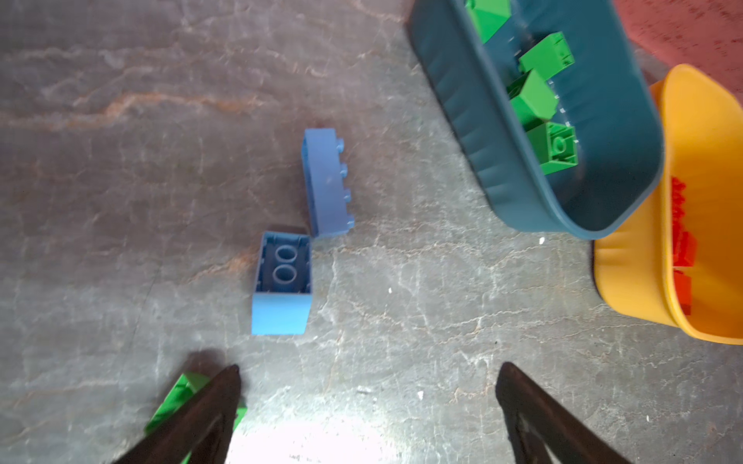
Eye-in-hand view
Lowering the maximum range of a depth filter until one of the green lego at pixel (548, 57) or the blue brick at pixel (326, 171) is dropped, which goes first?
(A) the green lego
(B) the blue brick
A

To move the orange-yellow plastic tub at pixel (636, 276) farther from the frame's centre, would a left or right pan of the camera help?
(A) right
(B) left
B

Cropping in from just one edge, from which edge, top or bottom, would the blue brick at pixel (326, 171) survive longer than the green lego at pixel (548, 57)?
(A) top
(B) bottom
A

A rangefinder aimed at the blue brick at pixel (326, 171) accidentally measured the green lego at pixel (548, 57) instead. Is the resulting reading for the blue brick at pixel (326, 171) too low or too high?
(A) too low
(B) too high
B

